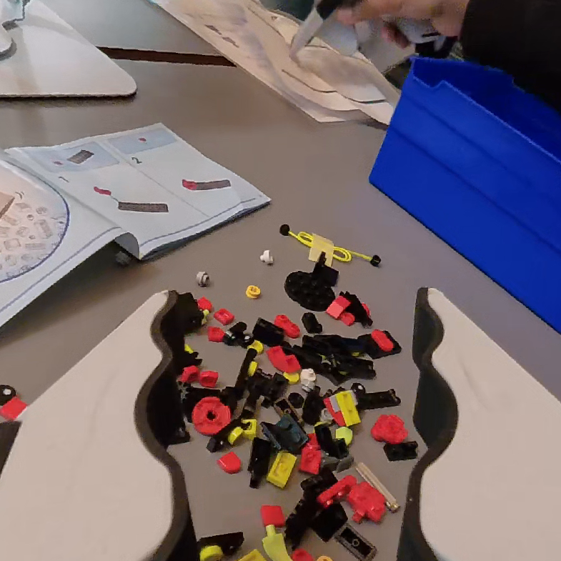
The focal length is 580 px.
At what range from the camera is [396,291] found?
386mm

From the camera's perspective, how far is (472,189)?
0.445 meters

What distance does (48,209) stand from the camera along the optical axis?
27.6 cm

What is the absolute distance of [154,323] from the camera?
118 mm
